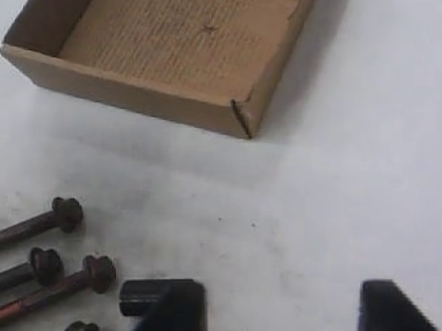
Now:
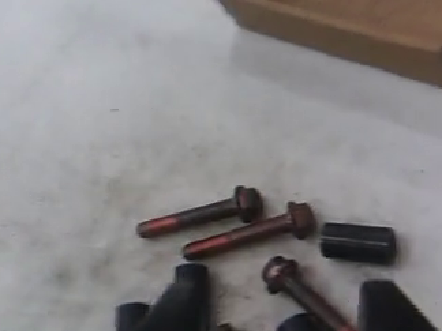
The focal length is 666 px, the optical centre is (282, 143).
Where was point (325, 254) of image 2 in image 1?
[126, 313]
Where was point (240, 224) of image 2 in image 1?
[36, 287]
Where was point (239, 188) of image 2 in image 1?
[35, 251]
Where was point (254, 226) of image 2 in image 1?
[50, 289]
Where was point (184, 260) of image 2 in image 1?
out of view
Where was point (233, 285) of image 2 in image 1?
out of view
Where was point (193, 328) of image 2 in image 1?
on the gripper
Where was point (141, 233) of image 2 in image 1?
out of view
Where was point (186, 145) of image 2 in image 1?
out of view
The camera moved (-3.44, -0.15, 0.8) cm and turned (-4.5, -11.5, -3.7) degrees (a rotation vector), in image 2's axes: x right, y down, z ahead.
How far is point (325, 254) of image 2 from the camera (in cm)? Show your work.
Same point in image 1: (126, 313)
Lens distortion: small
With the camera's turn undone = (126, 313) rotated by (4.5, 11.5, 3.7) degrees = (255, 249)
Shift in x = 255 - 325 = -70 px
Pixels from centre = 255 - 282 = -27 px
Depth = (focal length * move right - pixels from centre * move ahead) / shift = (666 * (-3.44) - (-27) * 0.8) / (-70) = (-2291.04 - (-21.6)) / (-70) = -2269.44 / (-70) = 32.4 cm
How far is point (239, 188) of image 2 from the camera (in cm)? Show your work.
Same point in image 1: (35, 251)
Lens distortion: small
With the camera's turn undone = (35, 251) rotated by (4.5, 11.5, 3.7) degrees = (175, 183)
Shift in x = 175 - 239 = -64 px
Pixels from centre = 175 - 282 = -107 px
Depth = (focal length * move right - pixels from centre * move ahead) / shift = (666 * (-3.44) - (-107) * 0.8) / (-64) = (-2291.04 - (-85.6)) / (-64) = -2205.44 / (-64) = 34.5 cm
